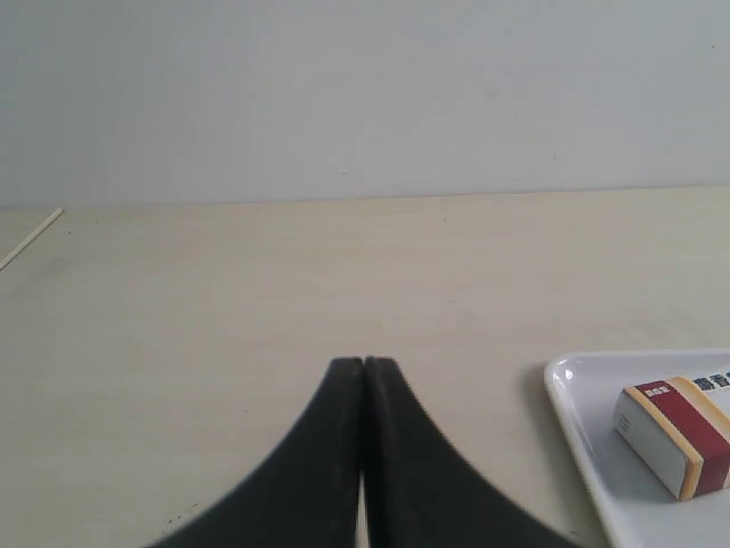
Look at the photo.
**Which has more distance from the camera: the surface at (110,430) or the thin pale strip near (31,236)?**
thin pale strip near (31,236)

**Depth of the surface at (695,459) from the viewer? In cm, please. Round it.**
28

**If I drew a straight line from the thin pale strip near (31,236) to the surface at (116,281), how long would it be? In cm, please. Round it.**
16

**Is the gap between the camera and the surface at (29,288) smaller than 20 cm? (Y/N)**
N

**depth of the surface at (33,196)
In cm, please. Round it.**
68

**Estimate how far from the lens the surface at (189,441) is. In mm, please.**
361

